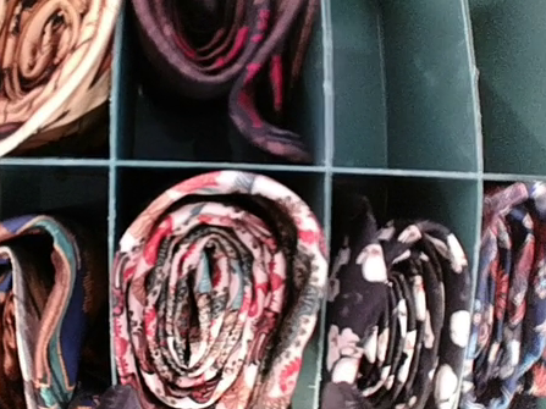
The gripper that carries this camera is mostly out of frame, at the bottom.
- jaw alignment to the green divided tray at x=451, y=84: Right: 85 millimetres and up: 66 millimetres
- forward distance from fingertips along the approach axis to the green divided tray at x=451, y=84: 80 millimetres
